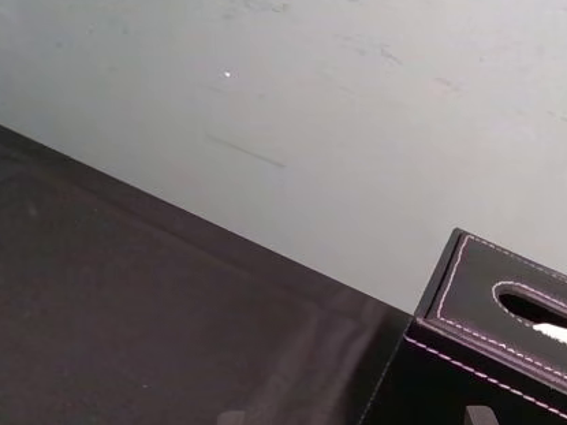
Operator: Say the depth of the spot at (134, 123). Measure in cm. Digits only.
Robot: 80.0
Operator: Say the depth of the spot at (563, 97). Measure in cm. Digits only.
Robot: 58.2
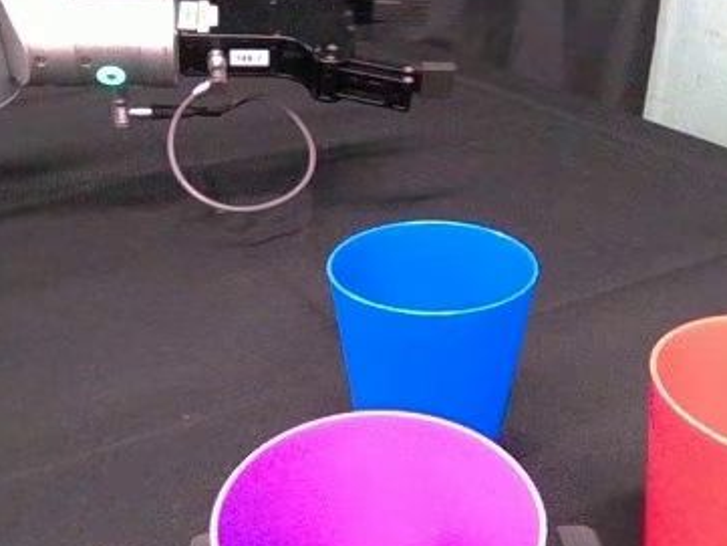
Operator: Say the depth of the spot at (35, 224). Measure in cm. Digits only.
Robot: 48.5
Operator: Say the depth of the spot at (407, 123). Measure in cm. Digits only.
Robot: 64.7
